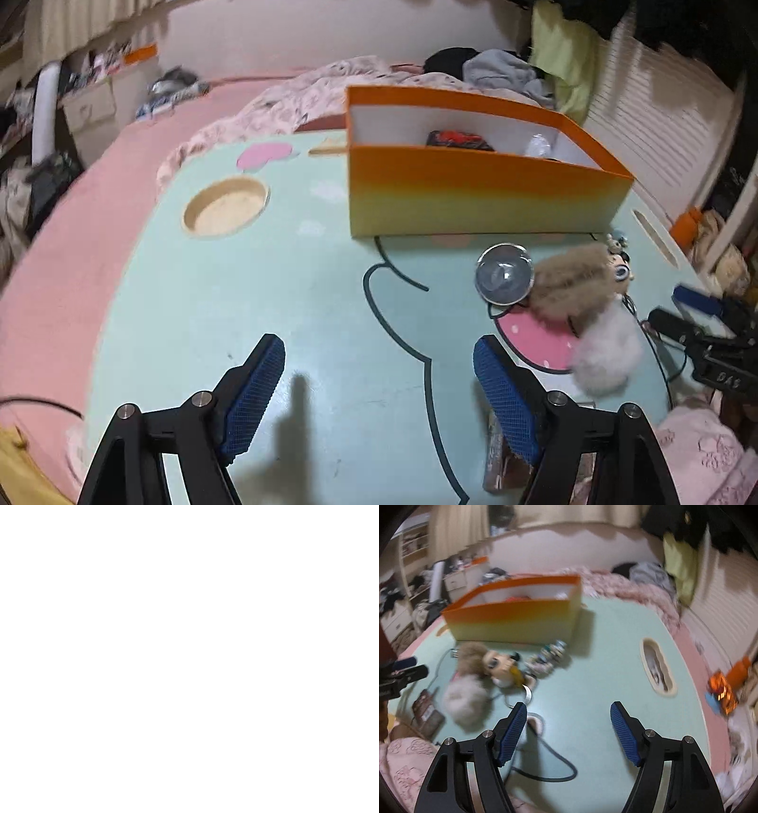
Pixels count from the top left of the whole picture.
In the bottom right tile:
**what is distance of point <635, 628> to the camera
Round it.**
0.23 metres.

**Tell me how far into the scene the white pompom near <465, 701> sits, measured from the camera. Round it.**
0.11 metres.

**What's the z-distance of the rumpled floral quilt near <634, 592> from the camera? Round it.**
0.73 metres.

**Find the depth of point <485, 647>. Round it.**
0.14 metres.

